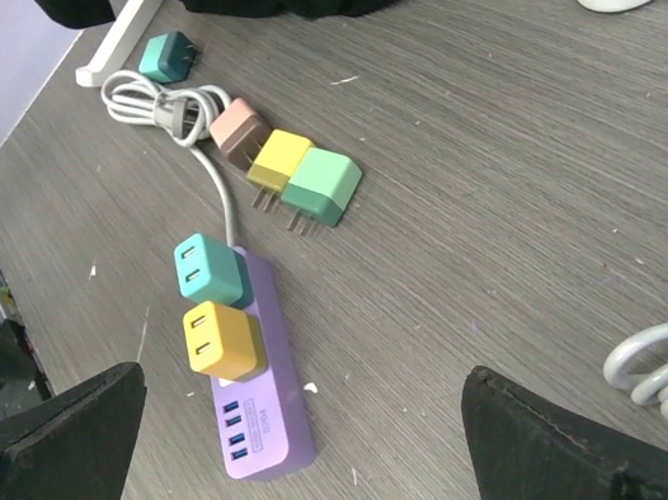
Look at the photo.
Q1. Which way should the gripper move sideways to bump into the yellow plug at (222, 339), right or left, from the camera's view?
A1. left

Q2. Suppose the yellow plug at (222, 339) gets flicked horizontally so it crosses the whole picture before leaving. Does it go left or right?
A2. right

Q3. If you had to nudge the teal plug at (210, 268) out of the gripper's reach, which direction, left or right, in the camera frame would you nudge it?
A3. left

